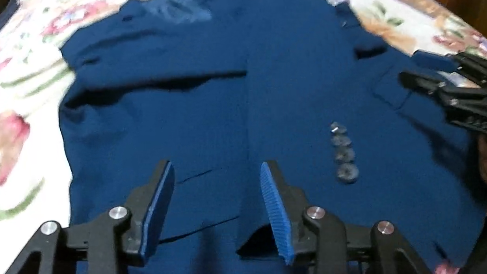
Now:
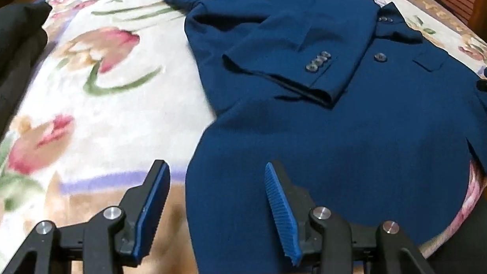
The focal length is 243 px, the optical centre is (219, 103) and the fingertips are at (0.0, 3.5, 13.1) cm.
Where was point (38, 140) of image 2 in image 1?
out of view
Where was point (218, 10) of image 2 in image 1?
[96, 82]
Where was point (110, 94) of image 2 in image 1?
[5, 218]
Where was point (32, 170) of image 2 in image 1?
out of view
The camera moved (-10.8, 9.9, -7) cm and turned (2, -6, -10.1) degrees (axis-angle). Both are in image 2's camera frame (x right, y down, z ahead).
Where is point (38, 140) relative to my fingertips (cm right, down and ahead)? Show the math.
Same point in image 1: out of view, so can't triangulate
Depth by eye ~ 18.3 cm
Right of the camera ~ -17.4 cm
Down from the camera ~ 3.5 cm
From the fingertips = (right, down, depth) - fingertips = (-17.4, 3.5, 18.3) - (0.0, 3.5, 13.1) = (-17.4, 0.0, 5.2) cm
Between the fingers? no
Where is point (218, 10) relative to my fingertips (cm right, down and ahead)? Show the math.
Same point in image 1: (96, 82)
Lens distortion: too large to triangulate
Depth by eye ~ 33.6 cm
Right of the camera ~ -0.1 cm
Down from the camera ~ -13.5 cm
From the fingertips = (right, down, depth) - fingertips = (-0.1, -13.5, 33.6) - (0.0, 3.5, 13.1) = (-0.1, -17.0, 20.5) cm
Between the fingers? no
